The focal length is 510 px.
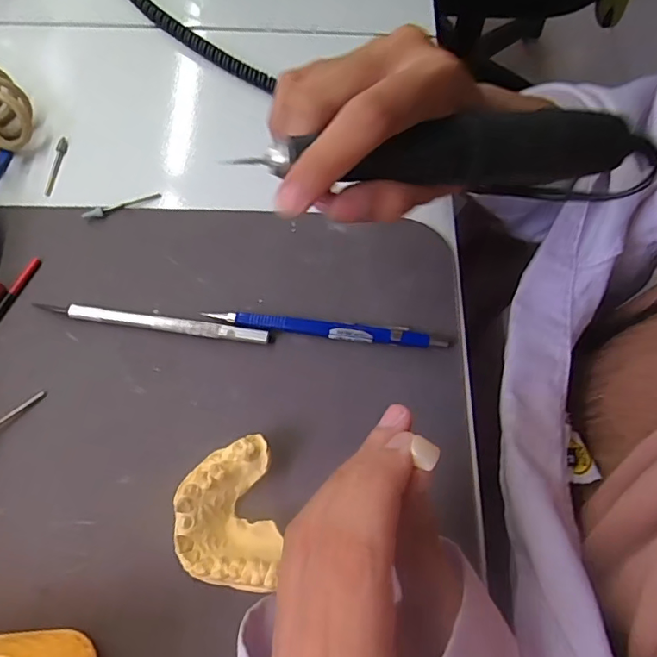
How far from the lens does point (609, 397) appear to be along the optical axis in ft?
0.94

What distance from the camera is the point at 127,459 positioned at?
26.7cm

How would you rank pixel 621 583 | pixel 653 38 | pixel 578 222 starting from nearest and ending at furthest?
pixel 621 583
pixel 578 222
pixel 653 38

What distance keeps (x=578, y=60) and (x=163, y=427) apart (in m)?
1.74

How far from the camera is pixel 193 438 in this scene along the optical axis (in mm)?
271

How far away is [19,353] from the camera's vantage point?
28.7 centimetres

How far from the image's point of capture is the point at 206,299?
300mm

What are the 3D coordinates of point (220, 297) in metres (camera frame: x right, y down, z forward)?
(-0.064, -0.019, 0.301)

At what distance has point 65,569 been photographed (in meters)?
0.25

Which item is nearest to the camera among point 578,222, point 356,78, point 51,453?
point 356,78

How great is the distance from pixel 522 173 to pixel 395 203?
0.187 feet

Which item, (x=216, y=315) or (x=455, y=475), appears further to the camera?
(x=216, y=315)

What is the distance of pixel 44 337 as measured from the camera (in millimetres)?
291

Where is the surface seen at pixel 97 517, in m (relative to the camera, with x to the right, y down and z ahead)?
(-0.117, 0.096, 0.257)

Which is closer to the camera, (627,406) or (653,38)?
(627,406)

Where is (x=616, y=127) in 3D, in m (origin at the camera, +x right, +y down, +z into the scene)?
(0.121, -0.085, 0.214)

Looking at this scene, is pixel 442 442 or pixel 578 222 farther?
pixel 578 222

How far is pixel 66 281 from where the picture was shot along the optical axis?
0.30 m

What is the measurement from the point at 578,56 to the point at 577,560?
170.7 centimetres

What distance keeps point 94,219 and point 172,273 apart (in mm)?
64

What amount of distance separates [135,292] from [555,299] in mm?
247

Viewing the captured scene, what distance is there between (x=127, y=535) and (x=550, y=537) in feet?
0.67

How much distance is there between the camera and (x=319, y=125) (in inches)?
7.48
